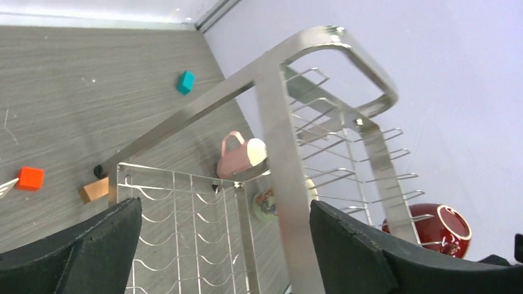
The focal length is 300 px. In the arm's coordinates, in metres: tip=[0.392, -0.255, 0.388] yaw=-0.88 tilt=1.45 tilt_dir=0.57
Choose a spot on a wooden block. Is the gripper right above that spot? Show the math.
Wooden block: at (94, 190)
Going straight down, the gripper lands at: (31, 286)
Offset right in the picture ≈ 0.039 m
Offset up in the picture ≈ 0.139 m
Picture right, in the arm's axes = (cos(yaw), sin(yaw)) = (cos(-0.88), sin(-0.88)) = (0.637, -0.771)
Picture up, in the arm's axes = (-sin(yaw), cos(yaw)) = (0.771, 0.637)
Move = offset right * picture right + offset up * picture up = 0.039 * (0.637, -0.771) + 0.139 * (0.771, 0.637) = (0.132, 0.058) m
Goal = tip + move = (0.392, -0.255) + (0.132, 0.058) = (0.524, -0.197) m
Distance to move = sqrt(0.132^2 + 0.058^2) = 0.144 m
Lined up (within 0.02 m)? 0.144 >= 0.02, so no
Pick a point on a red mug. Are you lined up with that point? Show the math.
Red mug: at (444, 232)
Going straight down, the gripper lands at: (31, 286)
Offset right in the picture ≈ 0.395 m
Offset up in the picture ≈ 0.069 m
Picture right, in the arm's axes = (cos(yaw), sin(yaw)) = (cos(-0.88), sin(-0.88)) = (0.637, -0.771)
Picture up, in the arm's axes = (-sin(yaw), cos(yaw)) = (0.771, 0.637)
Move = offset right * picture right + offset up * picture up = 0.395 * (0.637, -0.771) + 0.069 * (0.771, 0.637) = (0.305, -0.261) m
Goal = tip + move = (0.392, -0.255) + (0.305, -0.261) = (0.697, -0.516) m
Distance to move = sqrt(0.305^2 + (-0.261)^2) = 0.401 m
Lined up (within 0.02 m)? 0.401 >= 0.02, so no
